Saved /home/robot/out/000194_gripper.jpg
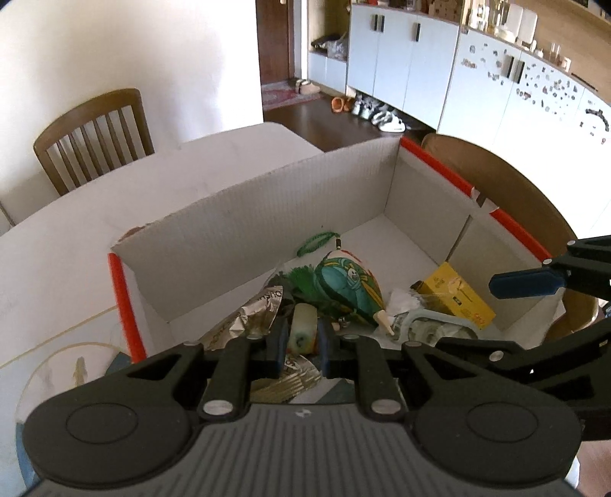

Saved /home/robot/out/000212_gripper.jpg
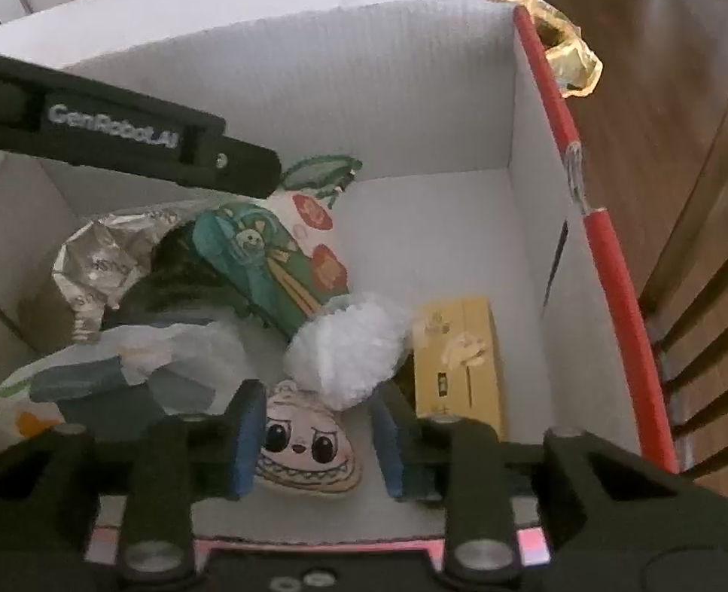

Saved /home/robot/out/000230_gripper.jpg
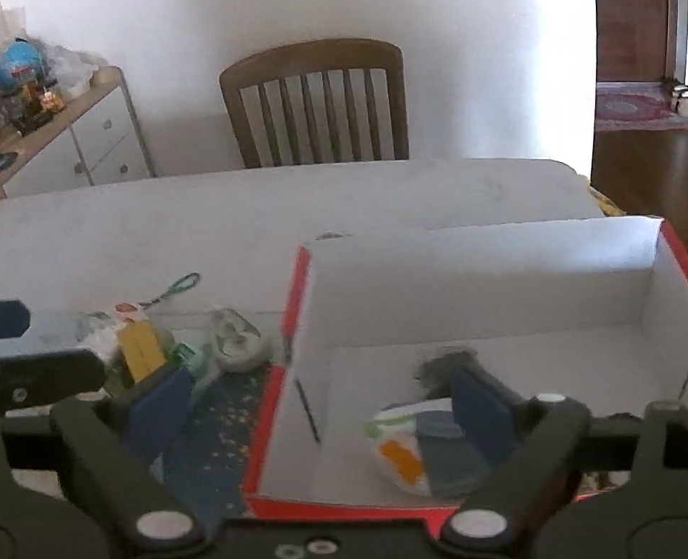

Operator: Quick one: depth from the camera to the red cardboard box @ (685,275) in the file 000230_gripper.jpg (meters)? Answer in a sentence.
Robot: Measured from the camera, the red cardboard box @ (685,275) in the file 000230_gripper.jpg is 0.308 m away.
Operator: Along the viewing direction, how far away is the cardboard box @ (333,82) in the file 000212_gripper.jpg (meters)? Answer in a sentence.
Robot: The cardboard box @ (333,82) in the file 000212_gripper.jpg lies at roughly 0.260 m from the camera.
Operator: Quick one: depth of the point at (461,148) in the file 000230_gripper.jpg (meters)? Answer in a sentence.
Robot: The z-distance from the camera to the point at (461,148) in the file 000230_gripper.jpg is 1.413 m.
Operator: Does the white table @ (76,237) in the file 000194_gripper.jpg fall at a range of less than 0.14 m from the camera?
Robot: no
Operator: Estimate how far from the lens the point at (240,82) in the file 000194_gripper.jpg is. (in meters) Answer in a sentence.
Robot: From the lens, the point at (240,82) in the file 000194_gripper.jpg is about 1.054 m away.
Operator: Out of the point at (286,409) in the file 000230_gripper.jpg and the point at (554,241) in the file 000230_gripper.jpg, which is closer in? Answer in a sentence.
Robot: Of the point at (554,241) in the file 000230_gripper.jpg and the point at (286,409) in the file 000230_gripper.jpg, the one nearer the lens is the point at (286,409) in the file 000230_gripper.jpg.
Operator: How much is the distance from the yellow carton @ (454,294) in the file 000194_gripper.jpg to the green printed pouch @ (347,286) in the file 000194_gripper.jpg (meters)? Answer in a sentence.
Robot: Measured in 3D, the distance from the yellow carton @ (454,294) in the file 000194_gripper.jpg to the green printed pouch @ (347,286) in the file 000194_gripper.jpg is 0.100 m.
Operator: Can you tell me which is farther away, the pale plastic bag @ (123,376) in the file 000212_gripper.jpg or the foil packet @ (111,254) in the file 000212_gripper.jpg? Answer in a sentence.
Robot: Given the pale plastic bag @ (123,376) in the file 000212_gripper.jpg and the foil packet @ (111,254) in the file 000212_gripper.jpg, the farther one from the lens is the foil packet.
